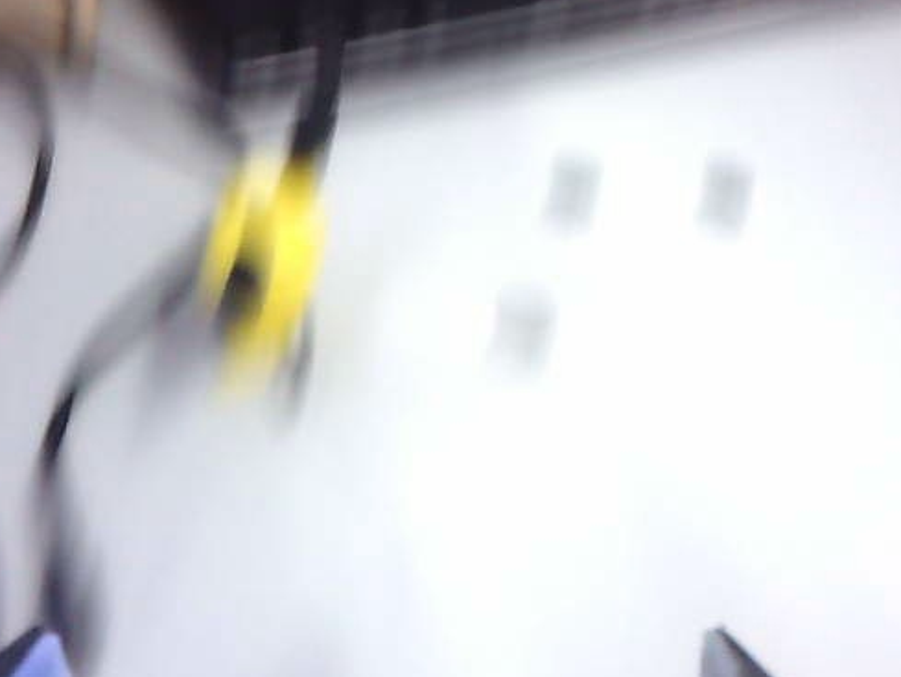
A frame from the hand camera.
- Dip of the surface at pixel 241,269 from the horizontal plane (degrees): 76
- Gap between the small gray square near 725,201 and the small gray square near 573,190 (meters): 0.036
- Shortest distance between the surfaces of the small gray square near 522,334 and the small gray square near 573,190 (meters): 0.035
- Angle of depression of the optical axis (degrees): 50
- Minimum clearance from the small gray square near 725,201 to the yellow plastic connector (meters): 0.144
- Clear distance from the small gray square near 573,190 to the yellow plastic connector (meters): 0.093
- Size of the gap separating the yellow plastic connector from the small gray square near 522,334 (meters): 0.052
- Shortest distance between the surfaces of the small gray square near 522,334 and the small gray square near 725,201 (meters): 0.075
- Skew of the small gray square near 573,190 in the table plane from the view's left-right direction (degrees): 76
